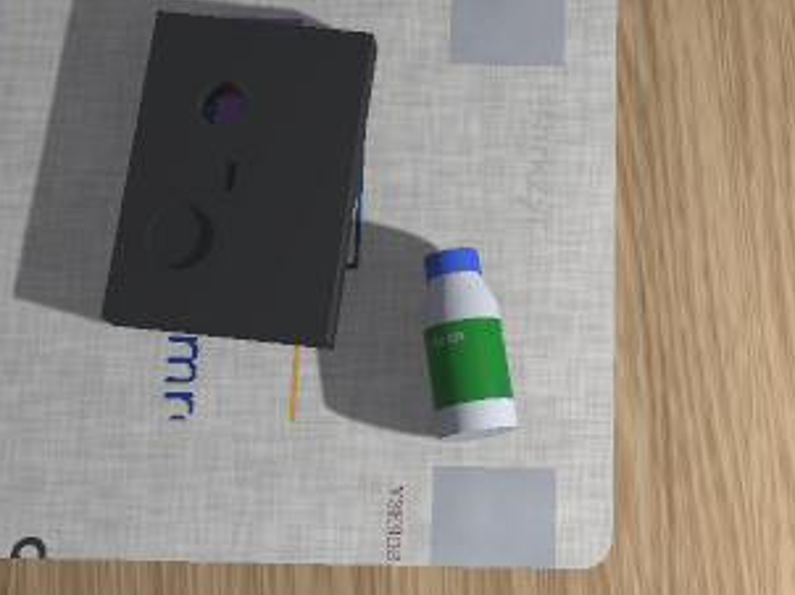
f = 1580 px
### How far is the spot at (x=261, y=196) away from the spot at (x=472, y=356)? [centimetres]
15.0

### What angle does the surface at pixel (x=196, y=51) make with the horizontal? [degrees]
0

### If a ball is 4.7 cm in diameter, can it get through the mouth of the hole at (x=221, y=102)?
No.

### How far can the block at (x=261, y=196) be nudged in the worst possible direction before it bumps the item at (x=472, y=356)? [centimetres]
4.5

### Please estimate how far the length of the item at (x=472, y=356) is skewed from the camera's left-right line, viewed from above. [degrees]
82

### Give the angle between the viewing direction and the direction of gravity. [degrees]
12

